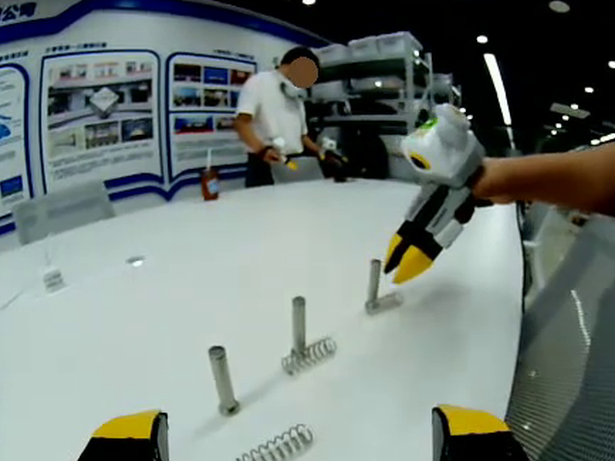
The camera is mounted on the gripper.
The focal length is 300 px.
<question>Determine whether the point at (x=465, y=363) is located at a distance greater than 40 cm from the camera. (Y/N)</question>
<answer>N</answer>
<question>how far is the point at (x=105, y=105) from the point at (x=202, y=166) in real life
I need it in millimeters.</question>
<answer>roughly 1019 mm</answer>
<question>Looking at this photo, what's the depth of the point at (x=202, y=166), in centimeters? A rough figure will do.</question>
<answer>roughly 247 cm</answer>
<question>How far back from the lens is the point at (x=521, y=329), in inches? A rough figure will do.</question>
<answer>roughly 12 in</answer>
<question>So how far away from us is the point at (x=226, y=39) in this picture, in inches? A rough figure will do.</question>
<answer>roughly 92 in</answer>
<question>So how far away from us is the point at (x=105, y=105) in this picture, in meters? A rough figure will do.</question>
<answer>roughly 1.68 m</answer>
